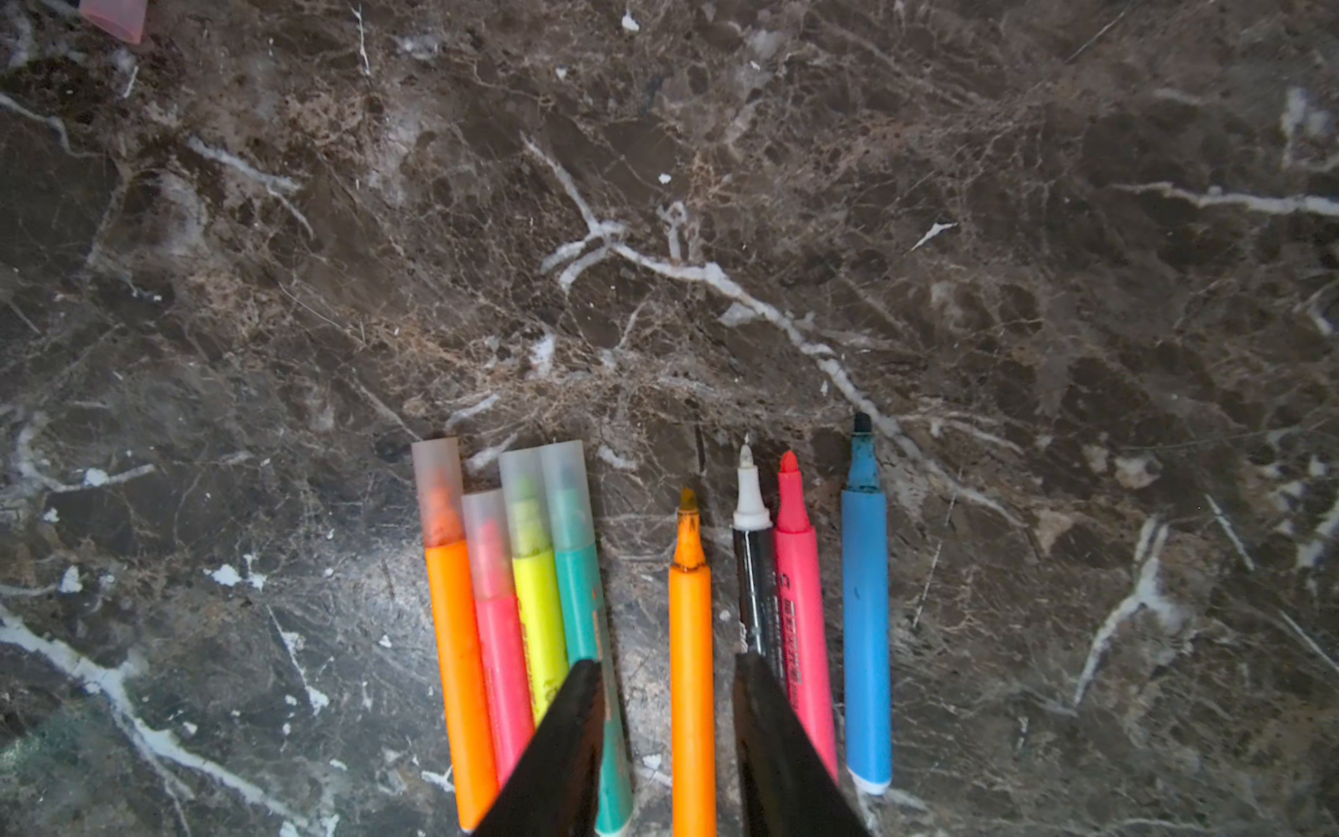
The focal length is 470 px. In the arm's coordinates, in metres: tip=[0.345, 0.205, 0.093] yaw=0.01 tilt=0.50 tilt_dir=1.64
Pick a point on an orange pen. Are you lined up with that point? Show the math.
Orange pen: at (690, 573)
Going straight down, the gripper lands at: (675, 579)
Gap right in the image ≈ 0.005 m
Gap up in the image ≈ 0.002 m
Image right, in the arm's axes = (cos(yaw), sin(yaw)) = (cos(0.01), sin(0.01)) = (1.000, 0.010)
Image up, in the arm's axes = (-sin(yaw), cos(yaw)) = (-0.010, 1.000)
Move = gap right × image right + gap up × image up = 0.005 × (1.000, 0.010) + 0.002 × (-0.010, 1.000) = (0.005, 0.002) m
Target = tip + move = (0.345, 0.205) + (0.005, 0.002) = (0.350, 0.207) m
Length of the move = √(0.005² + 0.002²) = 0.005 m
Lined up (within 0.02 m)? 0.005 < 0.02, so yes
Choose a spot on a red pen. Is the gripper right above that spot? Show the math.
Red pen: at (797, 538)
Going straight down, the gripper lands at: (675, 579)
Gap right in the image ≈ 0.042 m
Gap up in the image ≈ 0.015 m
Image right, in the arm's axes = (cos(yaw), sin(yaw)) = (cos(0.01), sin(0.01)) = (1.000, 0.010)
Image up, in the arm's axes = (-sin(yaw), cos(yaw)) = (-0.010, 1.000)
Move = gap right × image right + gap up × image up = 0.042 × (1.000, 0.010) + 0.015 × (-0.010, 1.000) = (0.042, 0.015) m
Target = tip + move = (0.345, 0.205) + (0.042, 0.015) = (0.387, 0.220) m
Length of the move = √(0.042² + 0.015²) = 0.045 m
Lined up (within 0.02 m)? 0.045 ≥ 0.02, so no
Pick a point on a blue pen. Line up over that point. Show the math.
Blue pen: at (862, 498)
Going straight down, the gripper lands at: (675, 579)
Gap right in the image ≈ 0.064 m
Gap up in the image ≈ 0.027 m
Image right, in the arm's axes = (cos(yaw), sin(yaw)) = (cos(0.01), sin(0.01)) = (1.000, 0.010)
Image up, in the arm's axes = (-sin(yaw), cos(yaw)) = (-0.010, 1.000)
Move = gap right × image right + gap up × image up = 0.064 × (1.000, 0.010) + 0.027 × (-0.010, 1.000) = (0.064, 0.028) m
Target = tip + move = (0.345, 0.205) + (0.064, 0.028) = (0.409, 0.233) m
Length of the move = √(0.064² + 0.028²) = 0.070 m
Lined up before moving (within 0.02 m)? 0.070 ≥ 0.02, so no
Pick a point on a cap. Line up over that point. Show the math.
Cap: at (439, 483)
Going straight down, the gripper lands at: (675, 579)
Gap right in the image ≈ -0.085 m
Gap up in the image ≈ 0.030 m
Image right, in the arm's axes = (cos(yaw), sin(yaw)) = (cos(0.01), sin(0.01)) = (1.000, 0.010)
Image up, in the arm's axes = (-sin(yaw), cos(yaw)) = (-0.010, 1.000)
Move = gap right × image right + gap up × image up = -0.085 × (1.000, 0.010) + 0.030 × (-0.010, 1.000) = (-0.085, 0.029) m
Target = tip + move = (0.345, 0.205) + (-0.085, 0.029) = (0.260, 0.234) m
Length of the move = √((-0.085)² + 0.029²) = 0.090 m
Lined up before moving (within 0.02 m)? 0.090 ≥ 0.02, so no
